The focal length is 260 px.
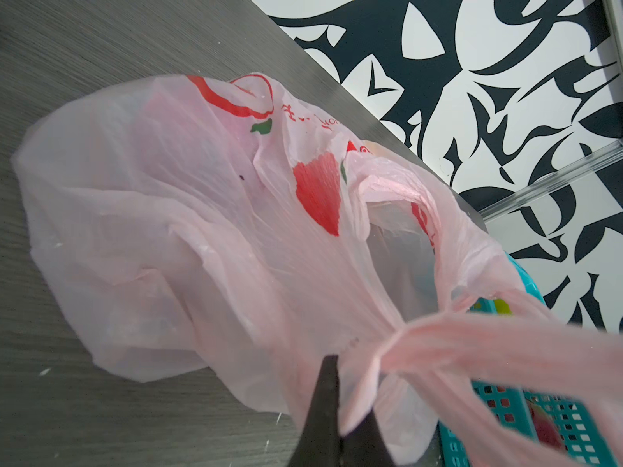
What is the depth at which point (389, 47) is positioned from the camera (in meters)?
0.482

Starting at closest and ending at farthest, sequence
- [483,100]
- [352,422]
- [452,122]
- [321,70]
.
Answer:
[352,422]
[321,70]
[483,100]
[452,122]

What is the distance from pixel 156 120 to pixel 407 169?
0.150 m

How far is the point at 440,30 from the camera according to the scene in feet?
1.495

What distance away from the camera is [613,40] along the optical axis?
426mm

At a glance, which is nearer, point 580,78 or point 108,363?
point 108,363

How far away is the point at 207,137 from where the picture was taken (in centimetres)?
14.1

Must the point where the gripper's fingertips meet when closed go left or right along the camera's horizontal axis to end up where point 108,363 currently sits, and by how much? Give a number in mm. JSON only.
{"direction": "left", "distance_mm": 116}

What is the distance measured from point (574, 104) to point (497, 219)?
0.367 meters

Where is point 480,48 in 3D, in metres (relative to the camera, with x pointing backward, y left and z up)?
(-0.472, -0.336, 0.343)

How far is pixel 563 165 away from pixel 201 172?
0.976 meters

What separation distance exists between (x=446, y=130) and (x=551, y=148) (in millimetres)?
314

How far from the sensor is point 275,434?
7.41 inches

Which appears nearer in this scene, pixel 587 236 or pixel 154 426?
pixel 154 426

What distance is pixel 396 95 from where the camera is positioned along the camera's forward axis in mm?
552

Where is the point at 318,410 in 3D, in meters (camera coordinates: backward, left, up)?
(-0.070, -0.002, -0.043)

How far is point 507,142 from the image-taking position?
24.99 inches

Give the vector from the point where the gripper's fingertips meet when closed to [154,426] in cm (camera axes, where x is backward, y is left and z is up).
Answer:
(-5.9, 9.3, -5.0)

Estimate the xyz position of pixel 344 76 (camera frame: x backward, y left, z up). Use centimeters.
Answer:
(-52.6, -7.1, 30.6)

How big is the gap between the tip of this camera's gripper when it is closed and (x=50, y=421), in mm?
137

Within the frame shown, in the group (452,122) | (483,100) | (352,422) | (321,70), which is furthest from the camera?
(452,122)

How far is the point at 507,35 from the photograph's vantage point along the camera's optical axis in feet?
1.481

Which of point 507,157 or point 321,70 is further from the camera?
point 507,157

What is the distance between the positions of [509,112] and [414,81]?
259 mm

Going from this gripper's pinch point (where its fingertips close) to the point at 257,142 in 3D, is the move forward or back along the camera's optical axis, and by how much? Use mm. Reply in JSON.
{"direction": "forward", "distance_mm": 60}

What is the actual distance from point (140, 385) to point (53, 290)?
0.211ft

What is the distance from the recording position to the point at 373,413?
0.068 meters
